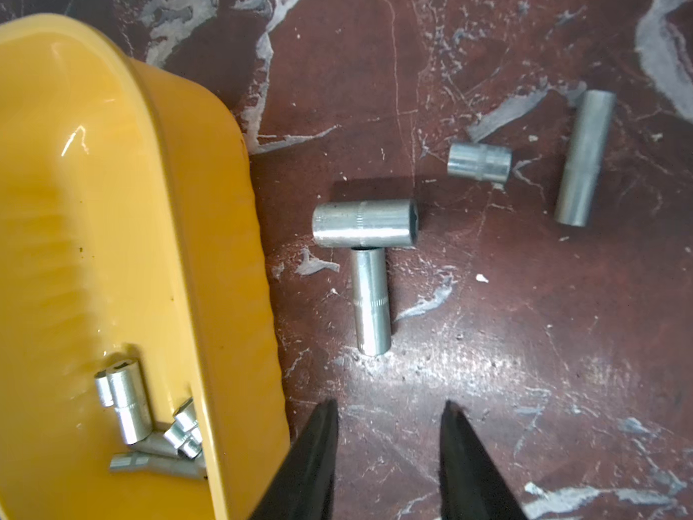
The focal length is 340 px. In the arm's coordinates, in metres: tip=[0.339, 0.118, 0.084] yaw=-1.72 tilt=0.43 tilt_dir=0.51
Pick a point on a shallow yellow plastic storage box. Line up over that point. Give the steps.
Shallow yellow plastic storage box: at (86, 226)
Going straight down, the gripper lands at: (428, 317)
Error right in the image ≈ -0.224 m
Error up in the image ≈ 0.033 m
Image right, in the arm's axes = (cos(yaw), sin(yaw)) = (cos(-1.72), sin(-1.72)) = (-0.149, -0.989)
Image up, in the arm's axes = (-sin(yaw), cos(yaw)) = (0.989, -0.149)
Move = error right × image right + error up × image up = -0.224 × (-0.149, -0.989) + 0.033 × (0.989, -0.149) = (0.066, 0.217) m
New position = tip + move = (0.339, 0.118) + (0.066, 0.217) = (0.405, 0.335) m
Distance to move = √(0.066² + 0.217²) = 0.227 m
Lined up before moving (within 0.02 m)? 0.227 ≥ 0.02, so no
